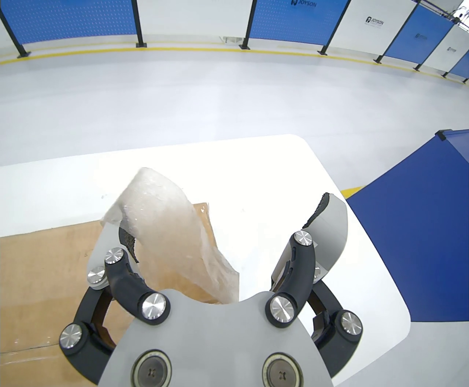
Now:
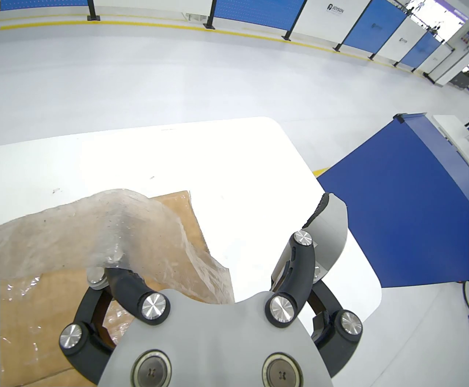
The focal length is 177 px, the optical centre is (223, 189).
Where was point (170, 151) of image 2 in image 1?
[198, 166]
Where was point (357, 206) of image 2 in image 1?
[393, 230]
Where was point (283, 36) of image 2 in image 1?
[319, 51]
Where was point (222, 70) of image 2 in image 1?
[256, 87]
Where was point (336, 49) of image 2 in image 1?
[377, 61]
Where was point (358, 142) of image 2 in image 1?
[402, 159]
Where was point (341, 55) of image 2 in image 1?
[383, 67]
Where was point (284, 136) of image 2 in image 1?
[309, 153]
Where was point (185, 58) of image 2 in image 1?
[221, 78]
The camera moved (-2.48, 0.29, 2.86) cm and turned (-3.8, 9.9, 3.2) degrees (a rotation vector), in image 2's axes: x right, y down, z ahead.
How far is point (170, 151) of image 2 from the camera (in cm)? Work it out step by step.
Same point in image 1: (198, 166)
Lens distortion: small
With the camera's turn undone = (198, 166) rotated by (3.8, -9.9, -3.2) degrees = (164, 155)
Shift in x = 164 - 170 = -6 px, too small to triangulate
Estimated depth: about 41.8 cm
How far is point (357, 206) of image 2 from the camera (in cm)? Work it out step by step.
Same point in image 1: (393, 230)
Lens distortion: too large to triangulate
Estimated depth: about 79.1 cm
